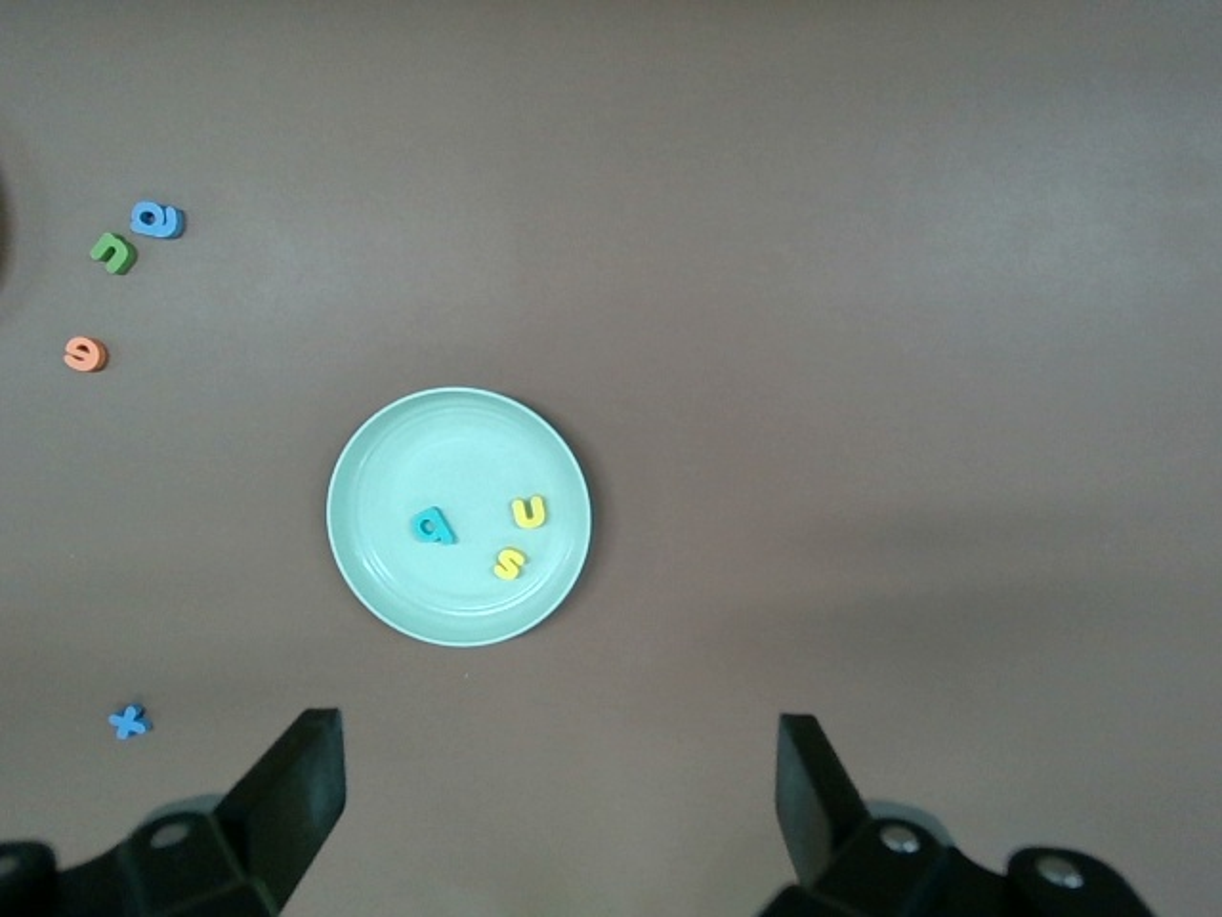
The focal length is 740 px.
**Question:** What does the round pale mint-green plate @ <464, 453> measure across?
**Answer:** 19.8 cm

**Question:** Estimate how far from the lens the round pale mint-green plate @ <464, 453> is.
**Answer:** 56.6 cm

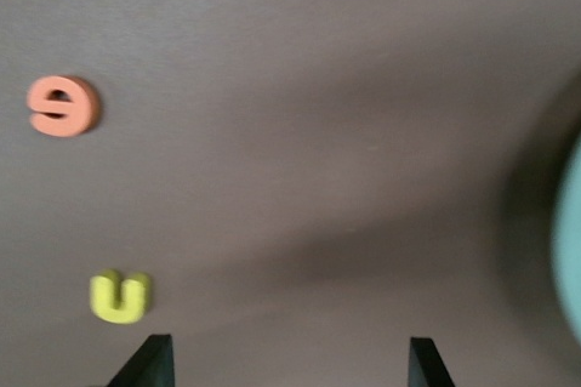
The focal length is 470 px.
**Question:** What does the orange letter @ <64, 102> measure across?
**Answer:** 2.8 cm

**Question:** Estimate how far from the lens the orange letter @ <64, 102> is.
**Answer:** 19.6 cm

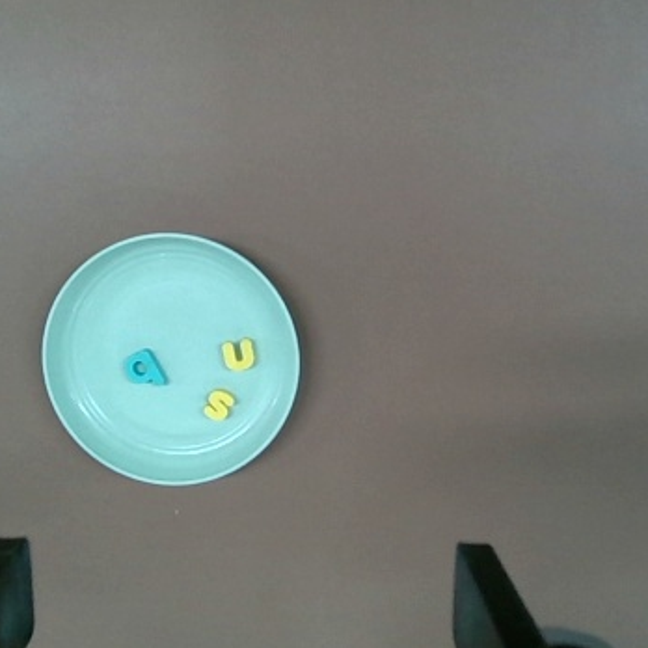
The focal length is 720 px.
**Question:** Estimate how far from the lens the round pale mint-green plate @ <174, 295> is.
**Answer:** 56.4 cm

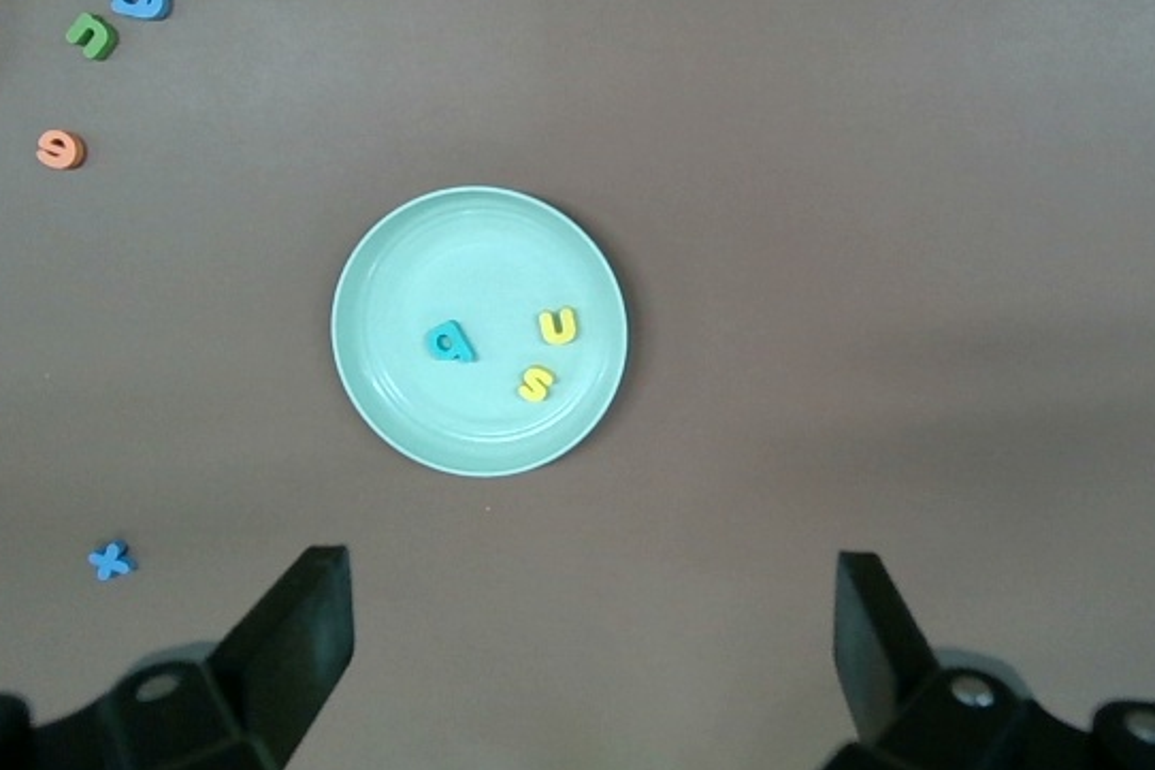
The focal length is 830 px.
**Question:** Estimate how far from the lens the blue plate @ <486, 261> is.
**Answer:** 56.4 cm

